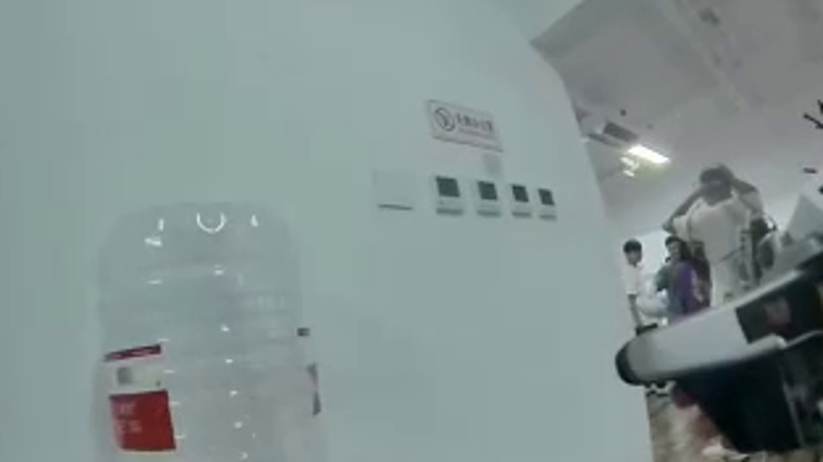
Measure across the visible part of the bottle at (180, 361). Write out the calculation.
Real size: about 22.6 cm
Edges: (98, 373), (307, 343)
Size in the image = sqrt((307 - 98)^2 + (373 - 343)^2) = 211 px
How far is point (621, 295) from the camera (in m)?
1.256
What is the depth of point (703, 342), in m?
0.155
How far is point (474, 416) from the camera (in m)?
0.826
